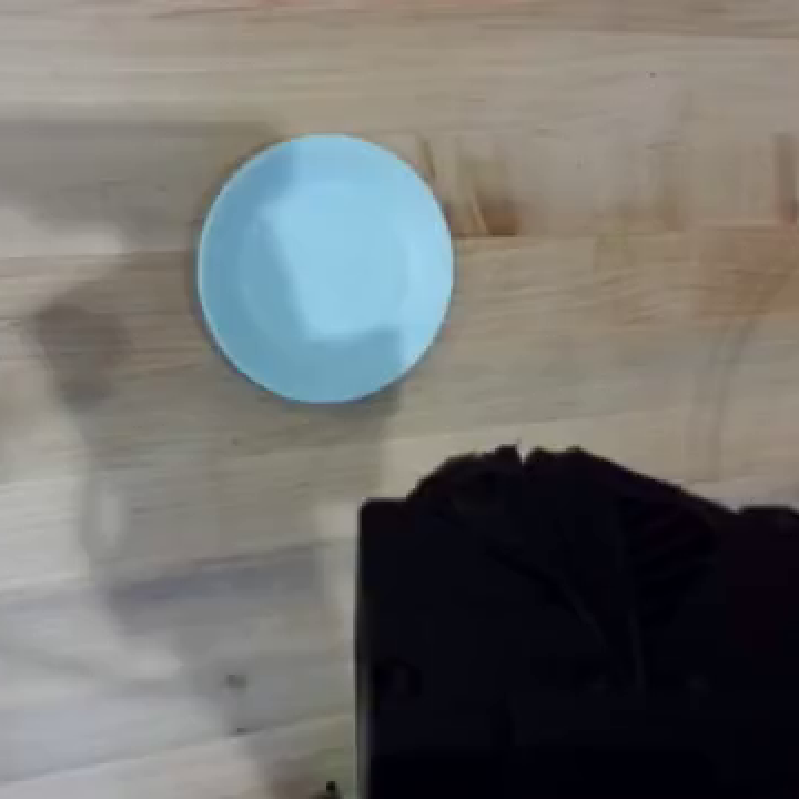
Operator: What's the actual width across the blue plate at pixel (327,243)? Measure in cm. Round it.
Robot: 11 centimeters
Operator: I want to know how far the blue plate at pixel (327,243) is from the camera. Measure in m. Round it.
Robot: 0.35 meters
